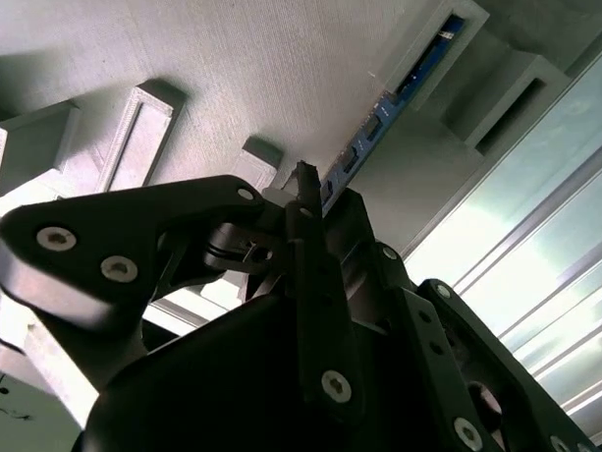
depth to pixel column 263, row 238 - 0.115 meters
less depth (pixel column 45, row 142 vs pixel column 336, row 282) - Pixel column 336, row 282
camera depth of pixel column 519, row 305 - 0.211 meters
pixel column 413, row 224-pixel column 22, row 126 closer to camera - Pixel column 22, row 126
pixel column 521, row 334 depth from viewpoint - 0.221 meters
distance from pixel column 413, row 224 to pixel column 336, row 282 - 0.101 meters
